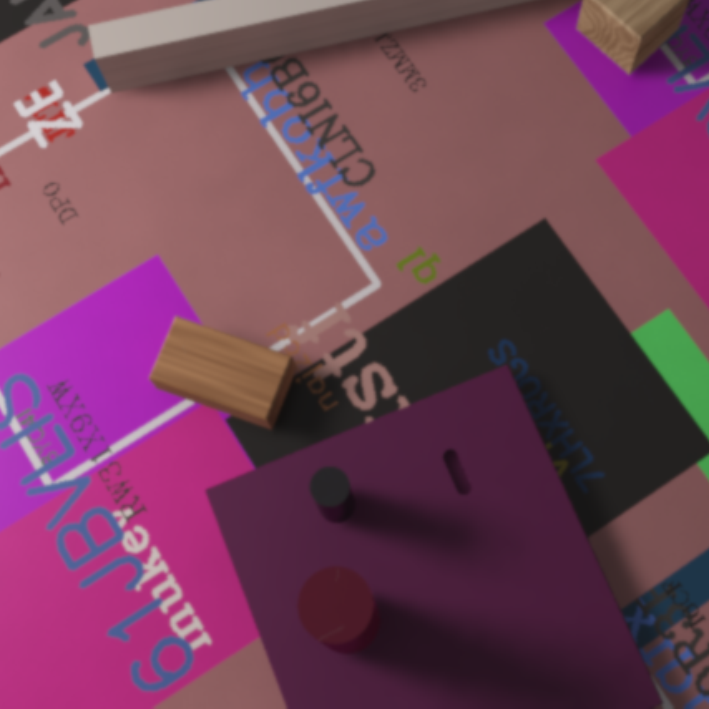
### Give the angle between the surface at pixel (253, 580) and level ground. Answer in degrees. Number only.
0

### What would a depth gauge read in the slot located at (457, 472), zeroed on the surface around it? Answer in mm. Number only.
3

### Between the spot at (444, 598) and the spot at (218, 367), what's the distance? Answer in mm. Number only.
96

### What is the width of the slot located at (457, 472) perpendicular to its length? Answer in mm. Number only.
5

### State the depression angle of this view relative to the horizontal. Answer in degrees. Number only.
74

